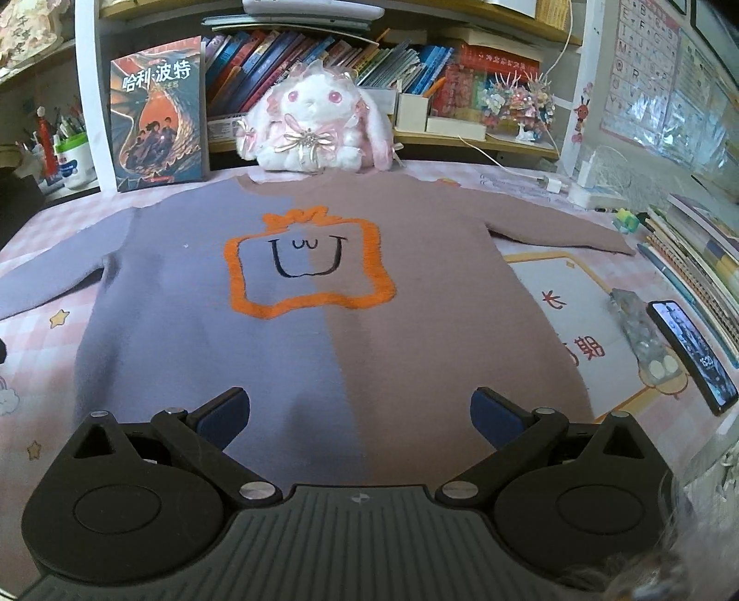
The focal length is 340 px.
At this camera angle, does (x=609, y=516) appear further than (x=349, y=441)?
No

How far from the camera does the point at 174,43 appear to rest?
0.337m

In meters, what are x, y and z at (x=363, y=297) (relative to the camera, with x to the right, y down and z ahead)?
(0.004, -0.009, 0.268)

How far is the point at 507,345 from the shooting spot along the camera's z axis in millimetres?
236

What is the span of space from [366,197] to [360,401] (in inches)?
10.99

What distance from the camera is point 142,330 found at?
0.225 m

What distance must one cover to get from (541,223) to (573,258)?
7.3 cm

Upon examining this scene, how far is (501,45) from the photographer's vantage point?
0.505 metres

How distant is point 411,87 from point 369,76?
86mm

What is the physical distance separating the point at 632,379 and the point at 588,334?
61 mm

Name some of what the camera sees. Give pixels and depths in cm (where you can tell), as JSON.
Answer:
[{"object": "phone", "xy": [693, 356]}, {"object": "plush rabbit", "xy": [319, 134], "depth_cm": 43.7}, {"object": "blister pack", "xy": [642, 333], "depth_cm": 25.8}, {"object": "sweater", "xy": [324, 324], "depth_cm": 24.0}, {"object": "standing book", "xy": [160, 116], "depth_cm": 39.2}]

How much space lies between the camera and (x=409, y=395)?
202 millimetres

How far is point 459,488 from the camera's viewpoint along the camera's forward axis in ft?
0.187

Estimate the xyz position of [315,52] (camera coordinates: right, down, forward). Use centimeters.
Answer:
(-7.5, -44.0, 47.0)

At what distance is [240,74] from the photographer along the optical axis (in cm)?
47.2

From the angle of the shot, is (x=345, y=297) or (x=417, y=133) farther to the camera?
(x=417, y=133)

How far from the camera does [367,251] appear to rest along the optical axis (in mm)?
310

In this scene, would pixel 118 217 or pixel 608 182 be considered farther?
pixel 608 182
